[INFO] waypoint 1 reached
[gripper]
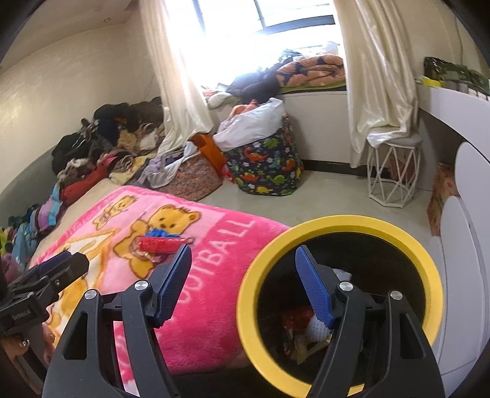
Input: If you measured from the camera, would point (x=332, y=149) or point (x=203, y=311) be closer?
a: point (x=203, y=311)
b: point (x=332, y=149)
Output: a
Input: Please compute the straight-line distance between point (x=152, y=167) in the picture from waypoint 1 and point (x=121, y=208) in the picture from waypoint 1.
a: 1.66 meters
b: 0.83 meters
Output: b
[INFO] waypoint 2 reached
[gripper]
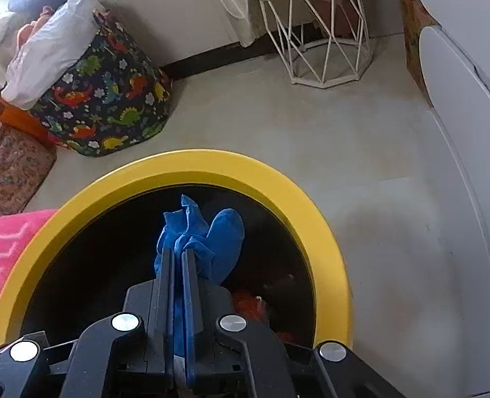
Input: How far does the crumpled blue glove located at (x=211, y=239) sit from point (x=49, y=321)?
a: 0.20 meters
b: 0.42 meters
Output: a
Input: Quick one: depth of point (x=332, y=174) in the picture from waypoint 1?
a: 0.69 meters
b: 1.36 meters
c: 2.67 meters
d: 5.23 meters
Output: b
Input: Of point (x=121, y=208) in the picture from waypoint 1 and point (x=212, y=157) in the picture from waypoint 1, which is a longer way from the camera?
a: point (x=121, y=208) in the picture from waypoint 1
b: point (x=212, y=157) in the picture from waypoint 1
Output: b
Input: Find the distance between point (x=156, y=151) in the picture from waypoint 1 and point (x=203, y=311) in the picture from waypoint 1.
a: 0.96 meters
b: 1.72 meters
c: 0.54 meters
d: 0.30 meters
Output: b
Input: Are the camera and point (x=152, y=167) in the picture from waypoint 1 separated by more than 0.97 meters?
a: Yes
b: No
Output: a
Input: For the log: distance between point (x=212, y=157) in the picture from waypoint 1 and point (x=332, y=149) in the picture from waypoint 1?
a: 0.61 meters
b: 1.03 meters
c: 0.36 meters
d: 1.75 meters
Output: b
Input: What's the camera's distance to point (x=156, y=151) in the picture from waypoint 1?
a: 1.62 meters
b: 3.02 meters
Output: a
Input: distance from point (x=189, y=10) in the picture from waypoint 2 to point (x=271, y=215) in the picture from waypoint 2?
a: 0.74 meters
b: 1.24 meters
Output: b
